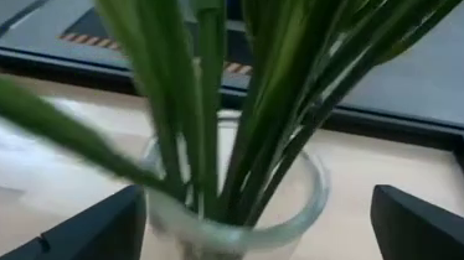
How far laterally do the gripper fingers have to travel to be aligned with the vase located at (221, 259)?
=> Roughly 0.014 m to the left.
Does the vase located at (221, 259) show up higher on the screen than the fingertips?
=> No.
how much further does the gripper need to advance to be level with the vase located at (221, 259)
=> About 0.010 m.
